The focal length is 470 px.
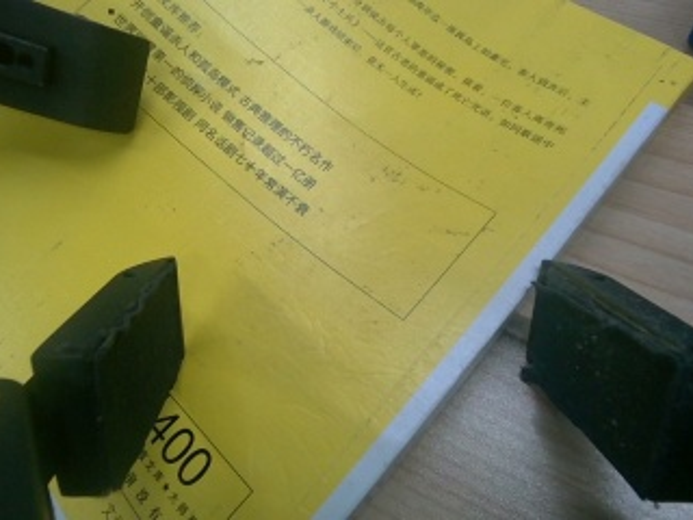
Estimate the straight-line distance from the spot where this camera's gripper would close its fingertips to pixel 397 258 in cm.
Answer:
1.3

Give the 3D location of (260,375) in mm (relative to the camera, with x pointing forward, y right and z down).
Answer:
(107, -20, 27)

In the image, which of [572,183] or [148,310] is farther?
[572,183]

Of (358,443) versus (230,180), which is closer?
(358,443)

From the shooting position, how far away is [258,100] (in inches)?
5.36

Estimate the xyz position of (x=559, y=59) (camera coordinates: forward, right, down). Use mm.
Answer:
(132, 58, -55)

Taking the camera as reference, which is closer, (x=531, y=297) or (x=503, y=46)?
(x=531, y=297)

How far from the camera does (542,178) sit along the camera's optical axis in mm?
116

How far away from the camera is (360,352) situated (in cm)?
10.6

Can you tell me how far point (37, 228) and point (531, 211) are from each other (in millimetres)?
132

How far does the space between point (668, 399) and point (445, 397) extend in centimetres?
4.5

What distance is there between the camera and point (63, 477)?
6.1 cm

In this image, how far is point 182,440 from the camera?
0.336ft

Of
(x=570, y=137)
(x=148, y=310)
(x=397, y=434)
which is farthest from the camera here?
(x=570, y=137)

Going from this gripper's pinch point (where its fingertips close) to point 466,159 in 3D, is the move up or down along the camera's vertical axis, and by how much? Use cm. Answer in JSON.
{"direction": "up", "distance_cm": 3.2}

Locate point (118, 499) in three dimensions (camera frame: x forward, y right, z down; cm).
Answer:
(9.8, -4.9, 5.2)

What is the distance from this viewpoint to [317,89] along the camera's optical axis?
13.6 centimetres

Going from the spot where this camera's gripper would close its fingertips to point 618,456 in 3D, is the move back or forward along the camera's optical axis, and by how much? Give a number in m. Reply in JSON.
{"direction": "back", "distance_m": 0.044}

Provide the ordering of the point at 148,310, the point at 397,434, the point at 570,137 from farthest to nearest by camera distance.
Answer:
1. the point at 570,137
2. the point at 397,434
3. the point at 148,310

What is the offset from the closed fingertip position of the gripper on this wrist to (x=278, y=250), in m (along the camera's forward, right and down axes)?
(0.006, -0.019, -0.009)

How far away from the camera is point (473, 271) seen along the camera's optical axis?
0.11 metres

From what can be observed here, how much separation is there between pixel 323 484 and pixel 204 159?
9.0 cm

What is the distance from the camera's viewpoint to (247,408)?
10.4 centimetres

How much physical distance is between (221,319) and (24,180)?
0.08 metres

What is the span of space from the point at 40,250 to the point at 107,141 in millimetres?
37

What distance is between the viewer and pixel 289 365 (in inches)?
4.20

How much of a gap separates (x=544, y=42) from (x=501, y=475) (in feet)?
0.37
